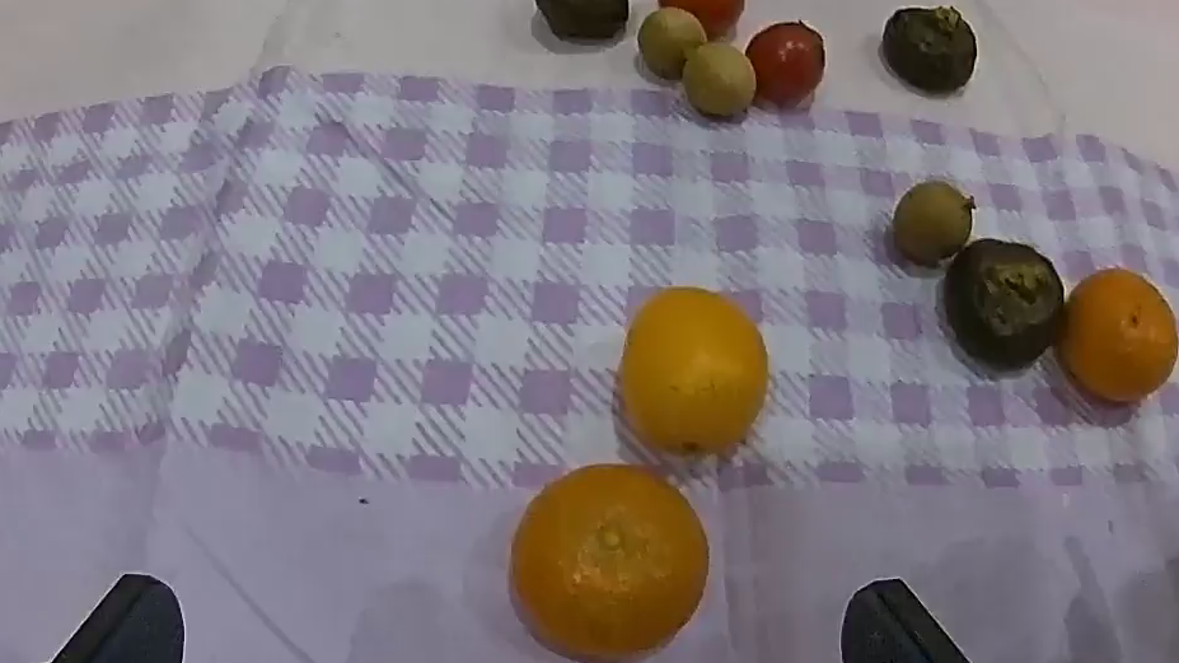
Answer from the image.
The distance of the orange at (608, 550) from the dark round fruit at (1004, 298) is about 133 millimetres.
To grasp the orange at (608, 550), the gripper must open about 40 millimetres.
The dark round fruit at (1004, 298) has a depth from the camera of 183 millimetres.
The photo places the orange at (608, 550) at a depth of 146 millimetres.
